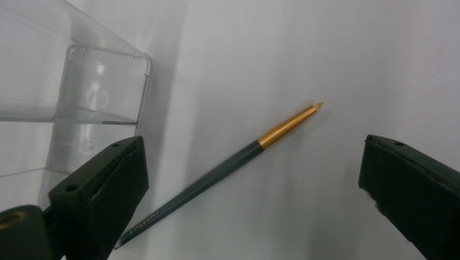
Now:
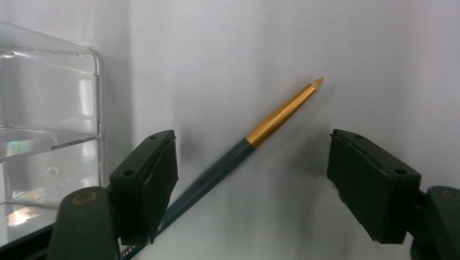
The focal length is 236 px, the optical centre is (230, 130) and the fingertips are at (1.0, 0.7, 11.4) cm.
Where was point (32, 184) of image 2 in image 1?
[70, 155]
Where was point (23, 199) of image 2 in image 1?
[59, 167]
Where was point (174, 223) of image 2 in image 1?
[175, 212]
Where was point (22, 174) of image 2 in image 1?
[64, 145]
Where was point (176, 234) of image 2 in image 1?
[180, 219]
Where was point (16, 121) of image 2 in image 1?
[72, 101]
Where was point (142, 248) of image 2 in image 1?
[151, 225]
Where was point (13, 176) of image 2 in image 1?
[57, 145]
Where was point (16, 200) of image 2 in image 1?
[53, 167]
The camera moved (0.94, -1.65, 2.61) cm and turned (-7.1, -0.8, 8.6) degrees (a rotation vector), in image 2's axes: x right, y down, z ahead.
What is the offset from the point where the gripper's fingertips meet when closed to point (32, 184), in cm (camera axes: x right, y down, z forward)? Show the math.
In image 1: (70, 155)
Lens distortion: small
Without the rotation = (70, 155) rotated by (7.1, 0.8, -8.6) degrees = (80, 149)
Parallax in x = 80 - 32 = 48 px
Pixels from centre = 80 - 230 = -150 px
Depth = (focal length * move right - pixels from centre * move ahead) / parallax = (236 * 0.94 - (-150) * 2.61) / 48 = (221.84 - (-391.5)) / 48 = 613.34 / 48 = 12.8 cm
Right of the camera: about -10.9 cm
Down from the camera: about 3.0 cm
From the fingertips = (right, down, depth) - fingertips = (-10.9, 3.0, 12.8) - (1.0, 0.7, 11.4) = (-11.9, 2.3, 1.4) cm
Would closing now pinch that exact spot? no
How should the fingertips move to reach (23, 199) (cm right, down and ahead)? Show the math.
In image 1: (59, 167)
Lens distortion: small
Without the rotation = (59, 167) rotated by (7.1, 0.8, -8.6) degrees = (72, 161)
Parallax in x = 72 - 23 = 49 px
Pixels from centre = 72 - 230 = -158 px
Depth = (focal length * move right - pixels from centre * move ahead) / parallax = (236 * 0.94 - (-158) * 2.61) / 49 = (221.84 - (-412.38)) / 49 = 634.22 / 49 = 12.9 cm
Right of the camera: about -11.4 cm
Down from the camera: about 3.9 cm
From the fingertips = (right, down, depth) - fingertips = (-11.4, 3.9, 12.9) - (1.0, 0.7, 11.4) = (-12.4, 3.2, 1.5) cm
Would closing now pinch that exact spot? no
